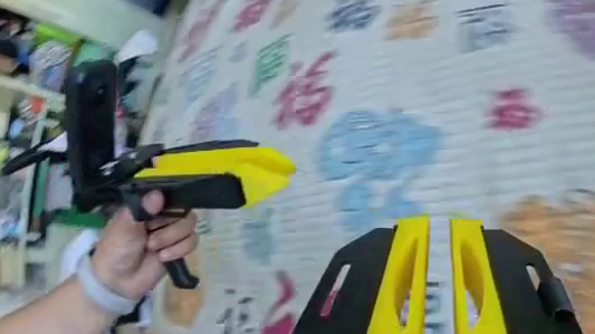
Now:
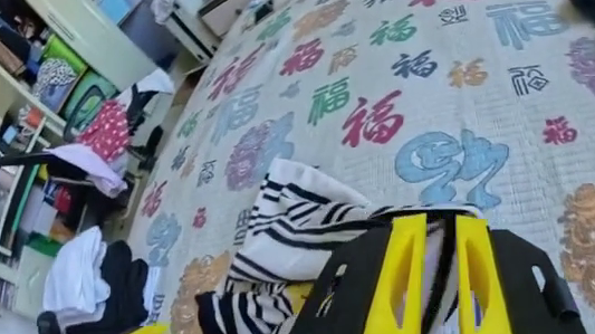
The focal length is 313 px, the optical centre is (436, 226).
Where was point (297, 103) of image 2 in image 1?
[242, 69]
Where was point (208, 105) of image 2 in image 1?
[179, 69]
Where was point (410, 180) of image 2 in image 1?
[327, 177]
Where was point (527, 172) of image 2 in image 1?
[459, 173]
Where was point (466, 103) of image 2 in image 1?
[401, 66]
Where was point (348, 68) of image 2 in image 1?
[290, 21]
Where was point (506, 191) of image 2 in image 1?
[430, 199]
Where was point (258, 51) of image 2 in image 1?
[219, 2]
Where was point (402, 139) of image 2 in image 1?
[326, 120]
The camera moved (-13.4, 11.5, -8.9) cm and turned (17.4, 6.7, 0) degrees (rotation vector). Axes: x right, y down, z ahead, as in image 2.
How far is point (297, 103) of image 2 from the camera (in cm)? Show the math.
In image 1: (242, 69)
Lens distortion: too large to triangulate
Depth by eye ≈ 60.2 cm
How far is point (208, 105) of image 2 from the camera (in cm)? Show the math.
In image 1: (179, 69)
Lens distortion: too large to triangulate
Depth by eye ≈ 77.3 cm
